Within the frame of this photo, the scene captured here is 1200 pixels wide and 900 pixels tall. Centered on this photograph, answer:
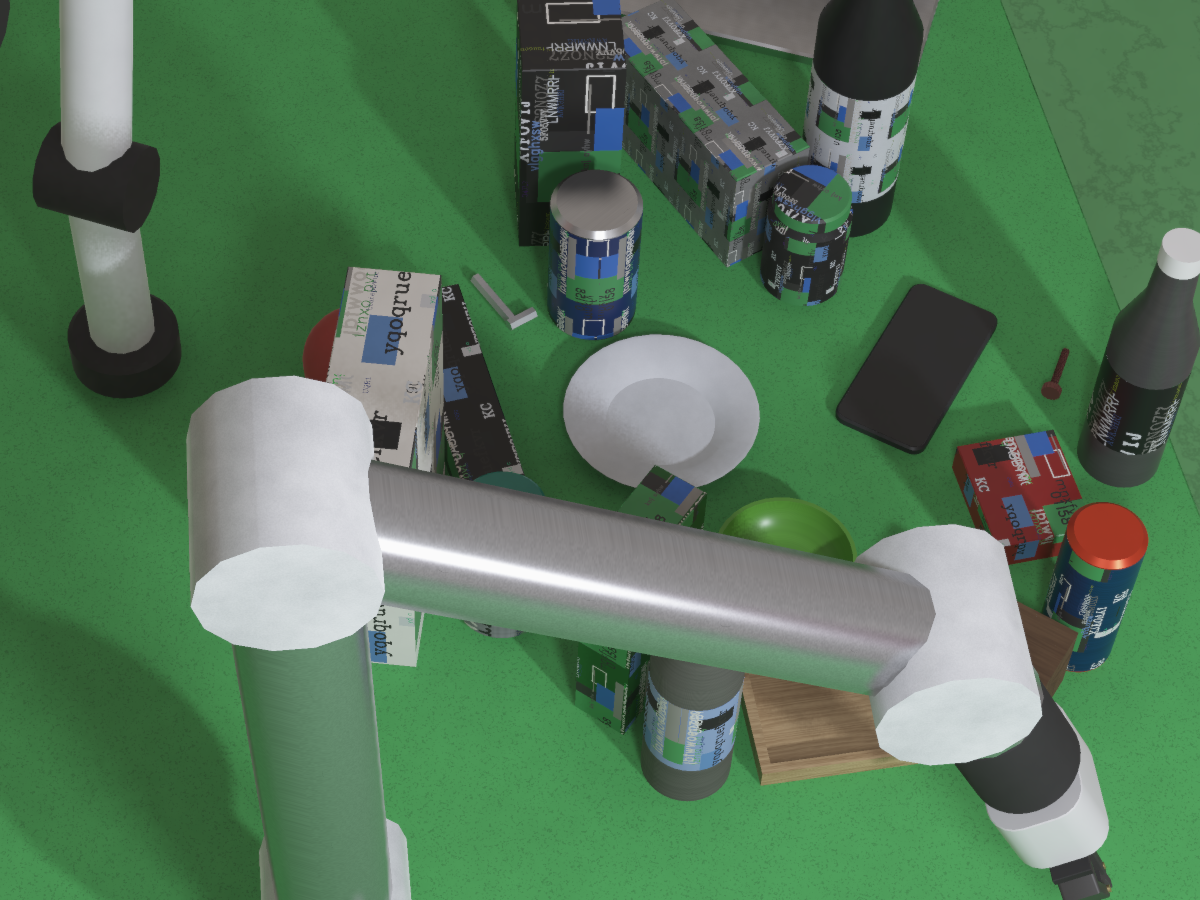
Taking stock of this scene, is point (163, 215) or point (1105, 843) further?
point (163, 215)

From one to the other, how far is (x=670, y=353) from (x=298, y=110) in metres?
0.378

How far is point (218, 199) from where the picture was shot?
6.816 feet

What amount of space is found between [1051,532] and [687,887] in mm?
369

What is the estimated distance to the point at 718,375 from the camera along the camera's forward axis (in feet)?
6.491

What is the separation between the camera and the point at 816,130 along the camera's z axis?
78.97 inches

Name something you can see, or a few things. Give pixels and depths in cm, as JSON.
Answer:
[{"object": "bottle", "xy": [1145, 370], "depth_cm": 184.0}, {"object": "plate", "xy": [661, 410], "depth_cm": 196.8}]

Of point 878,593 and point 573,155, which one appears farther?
point 573,155

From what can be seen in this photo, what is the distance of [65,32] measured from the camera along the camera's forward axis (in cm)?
173.7

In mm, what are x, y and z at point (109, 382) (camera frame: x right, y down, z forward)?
(-350, -48, 1942)

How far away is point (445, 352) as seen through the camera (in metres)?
1.947

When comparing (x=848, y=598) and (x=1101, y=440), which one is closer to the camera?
(x=848, y=598)

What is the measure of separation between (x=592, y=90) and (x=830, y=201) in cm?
19.2

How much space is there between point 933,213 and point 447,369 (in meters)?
0.417

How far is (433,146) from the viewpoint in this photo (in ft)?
6.948

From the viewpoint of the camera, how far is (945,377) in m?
1.990

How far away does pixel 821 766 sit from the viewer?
1.785 metres

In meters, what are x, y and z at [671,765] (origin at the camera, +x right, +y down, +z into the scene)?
(0.046, 0.203, 1.750)
